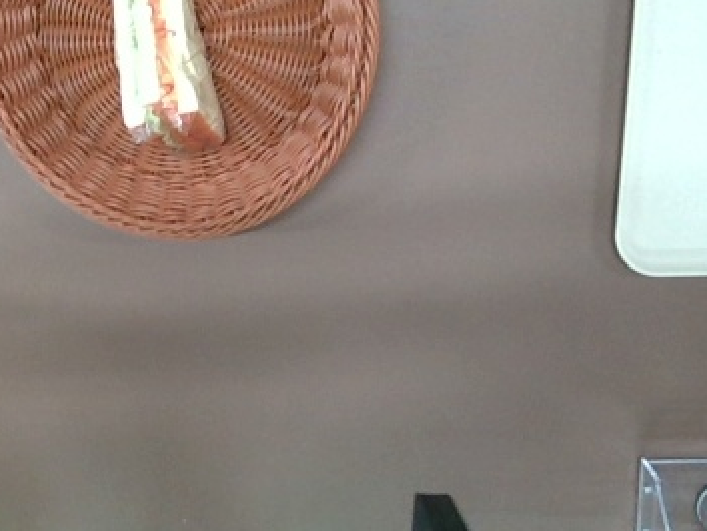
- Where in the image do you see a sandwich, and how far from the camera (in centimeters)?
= 165,47, 49.6 centimeters
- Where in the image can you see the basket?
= 33,107
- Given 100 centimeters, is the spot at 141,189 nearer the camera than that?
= yes
